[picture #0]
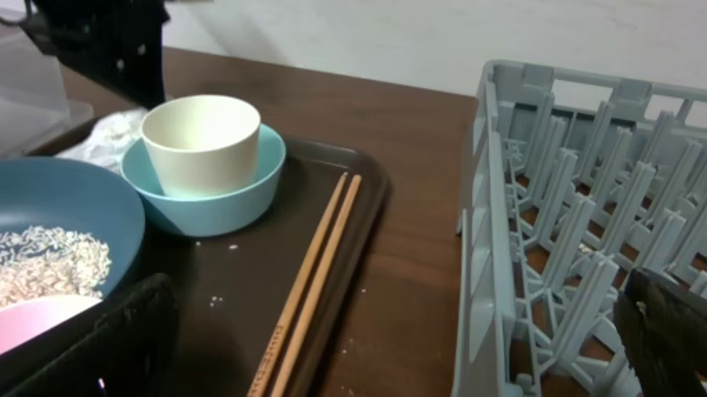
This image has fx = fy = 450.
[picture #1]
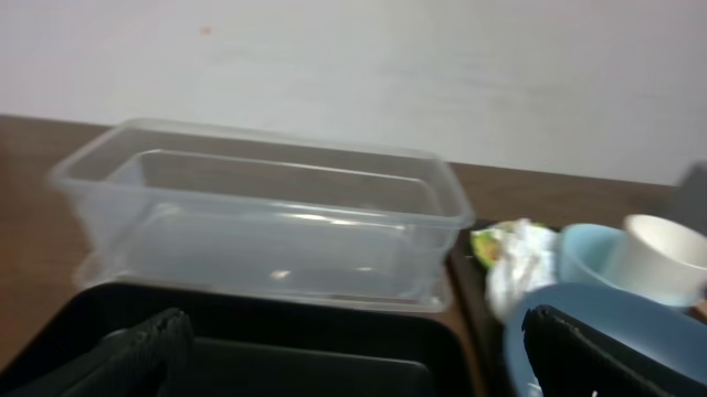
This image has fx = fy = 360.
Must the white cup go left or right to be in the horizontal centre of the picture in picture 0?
right
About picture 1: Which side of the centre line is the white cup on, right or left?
right
